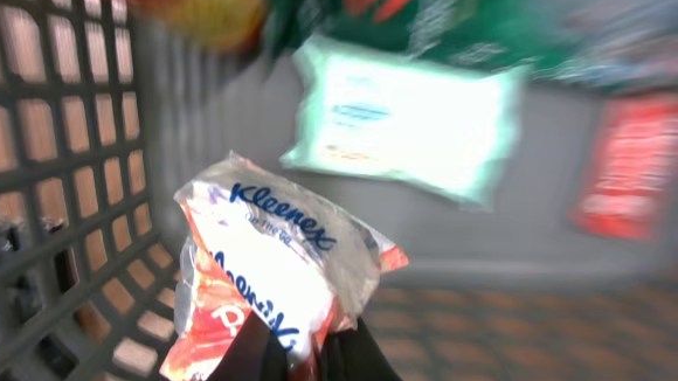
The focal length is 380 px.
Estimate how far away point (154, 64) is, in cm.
24.0
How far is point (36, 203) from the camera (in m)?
0.170
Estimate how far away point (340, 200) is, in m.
0.258
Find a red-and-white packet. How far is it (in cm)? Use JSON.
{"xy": [620, 209], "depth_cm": 23.1}
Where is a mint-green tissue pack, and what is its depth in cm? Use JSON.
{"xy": [406, 120], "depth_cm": 22.7}
